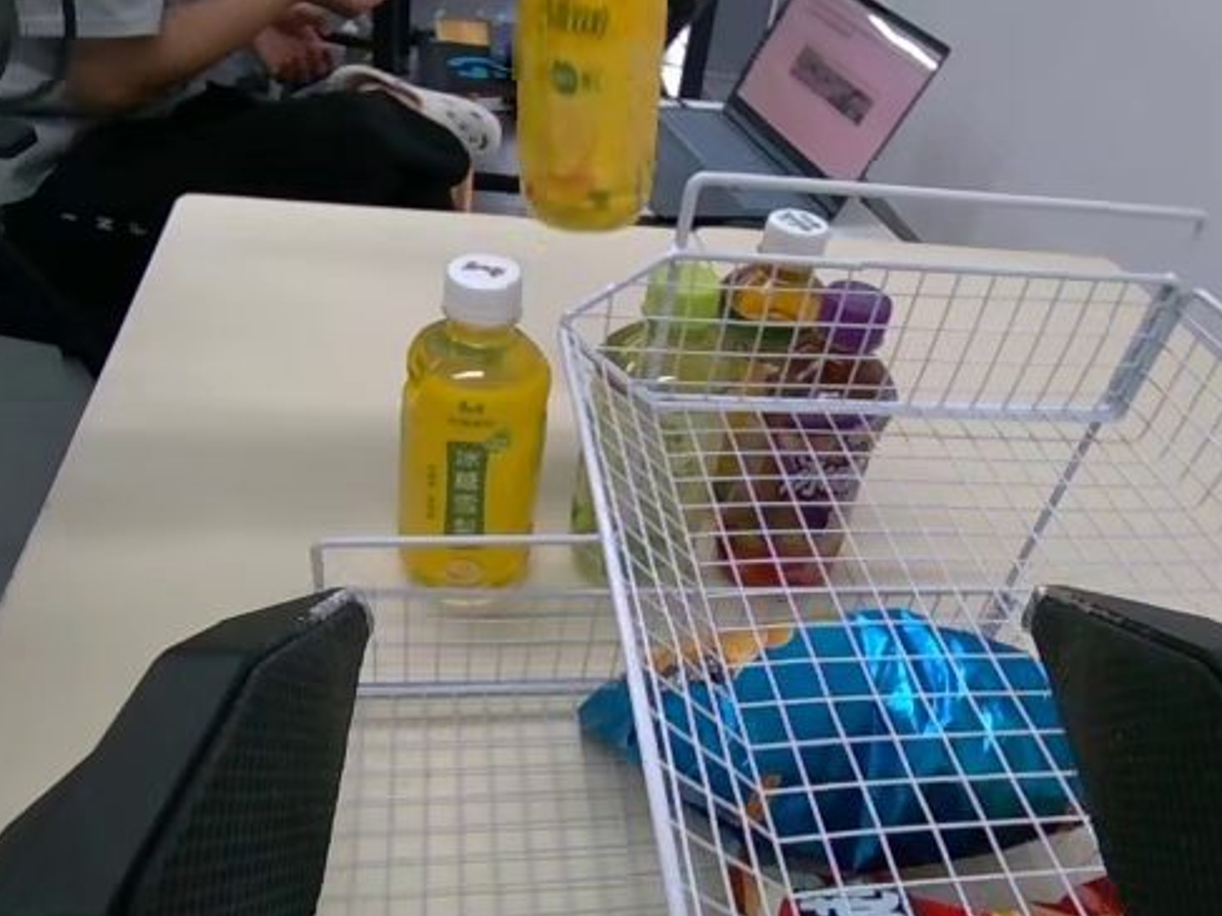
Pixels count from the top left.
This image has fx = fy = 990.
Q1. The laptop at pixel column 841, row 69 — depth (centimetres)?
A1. I'd estimate 109.6 cm.

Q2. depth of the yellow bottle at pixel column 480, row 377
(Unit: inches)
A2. Approximately 14.5 in.

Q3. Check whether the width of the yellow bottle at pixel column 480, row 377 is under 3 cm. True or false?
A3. false

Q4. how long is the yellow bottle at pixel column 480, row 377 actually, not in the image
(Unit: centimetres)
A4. It comes to about 13.6 cm.

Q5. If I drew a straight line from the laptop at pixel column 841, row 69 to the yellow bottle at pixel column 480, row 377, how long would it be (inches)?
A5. Close to 35.8 in.

